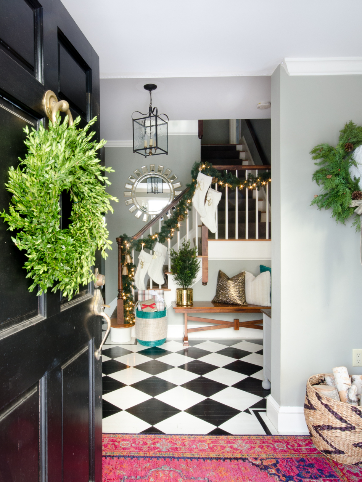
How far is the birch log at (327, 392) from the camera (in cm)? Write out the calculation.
Edge pixels: (312, 385), (338, 394)
Physical size ≈ 16.6 cm
Apparent size = √((338 - 312)² + (394 - 385)²) = 28 px
Focal length ≈ 360 px
Depth = focal length · physical size / apparent size = 360 · 16.6 / 28 = 213.4 cm
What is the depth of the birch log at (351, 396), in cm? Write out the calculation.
Edge pixels: (352, 384), (352, 404)
Physical size ≈ 11.9 cm
Apparent size = 404 - 384 = 20 px
Depth = focal length · physical size / apparent size = 360 · 11.9 / 20 = 214.2 cm
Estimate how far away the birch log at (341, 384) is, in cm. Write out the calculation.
Edge pixels: (337, 367), (347, 402)
Physical size ≈ 22.2 cm
Apparent size = √((347 - 337)² + (402 - 367)²) = 36 px
Depth = focal length · physical size / apparent size = 360 · 22.2 / 36 = 222.0 cm
